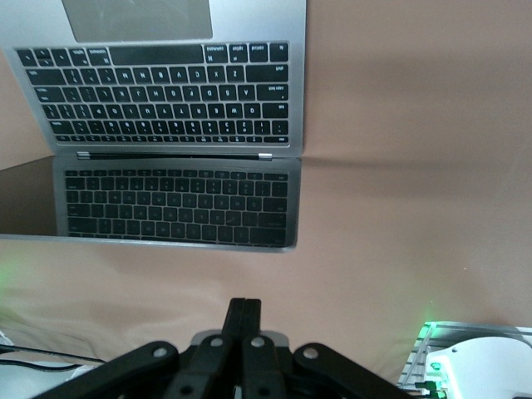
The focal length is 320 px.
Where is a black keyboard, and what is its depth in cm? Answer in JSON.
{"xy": [191, 93], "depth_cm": 32.7}
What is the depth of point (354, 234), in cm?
42.4
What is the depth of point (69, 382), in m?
0.094
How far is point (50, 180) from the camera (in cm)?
32.7
